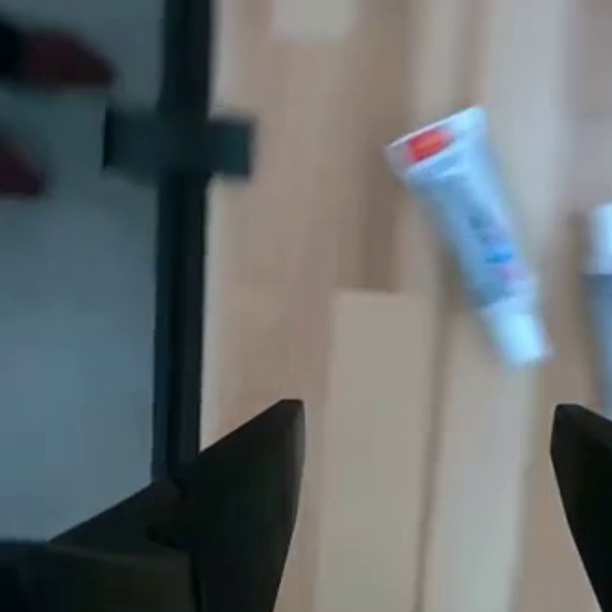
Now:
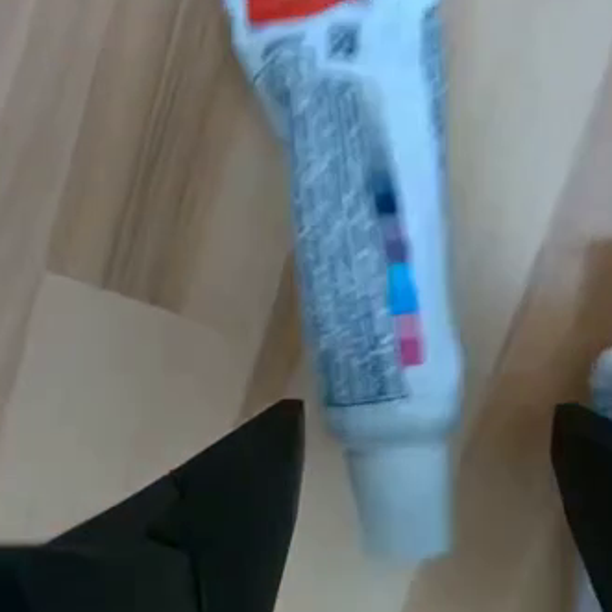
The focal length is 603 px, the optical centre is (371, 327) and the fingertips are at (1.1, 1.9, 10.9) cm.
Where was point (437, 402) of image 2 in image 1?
[527, 294]
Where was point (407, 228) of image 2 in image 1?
[491, 231]
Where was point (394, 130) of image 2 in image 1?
[477, 196]
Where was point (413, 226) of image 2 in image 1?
[494, 229]
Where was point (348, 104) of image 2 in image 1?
[458, 191]
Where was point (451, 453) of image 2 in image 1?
[539, 314]
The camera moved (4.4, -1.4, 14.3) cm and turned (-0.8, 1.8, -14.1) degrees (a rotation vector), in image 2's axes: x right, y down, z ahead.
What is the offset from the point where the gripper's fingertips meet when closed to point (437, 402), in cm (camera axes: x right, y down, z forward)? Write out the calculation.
Match in image 1: (527, 294)
Lens distortion: small
With the camera's turn undone = (527, 294) rotated by (0.8, -1.8, 14.1) degrees = (512, 322)
Shift in y = 322 - 402 = -80 px
Pixels from centre = 322 - 327 = -5 px
Depth = (focal length * move down - pixels from centre * move ahead) / shift = (603 * (-1.4) - (-5) * 14.3) / (-80) = (-844.2 - (-71.5)) / (-80) = -772.7 / (-80) = 9.7 cm
Right of the camera = (x - centre x) * depth / focal length = (437 - 371) * 9.7 / 603 = 1.1 cm
Down from the camera = (y - centre y) * depth / focal length = (402 - 327) * 9.7 / 603 = 1.2 cm
From the fingertips = (right, down, depth) - fingertips = (1.1, 1.2, 9.7) - (1.1, 1.9, 10.9) = (0.0, -0.7, -1.2) cm
Between the fingers? maybe
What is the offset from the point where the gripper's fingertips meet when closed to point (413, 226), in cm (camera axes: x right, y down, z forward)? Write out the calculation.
Match in image 1: (494, 229)
Lens distortion: small
With the camera's turn undone = (494, 229) rotated by (0.8, -1.8, 14.1) degrees = (496, 252)
Shift in x = 496 - 413 = 83 px
Pixels from centre = 496 - 371 = 125 px
Depth = (focal length * move right - pixels from centre * move ahead) / shift = (603 * 4.4 - 125 * 14.3) / 83 = (2653.2 - 1787.5) / 83 = 865.7 / 83 = 10.4 cm
Right of the camera = (x - centre x) * depth / focal length = (413 - 371) * 10.4 / 603 = 0.7 cm
Down from the camera = (y - centre y) * depth / focal length = (226 - 327) * 10.4 / 603 = -1.7 cm
From the fingertips = (right, down, depth) - fingertips = (0.7, -1.7, 10.4) - (1.1, 1.9, 10.9) = (-0.4, -3.6, -0.5) cm
Between the fingers? no
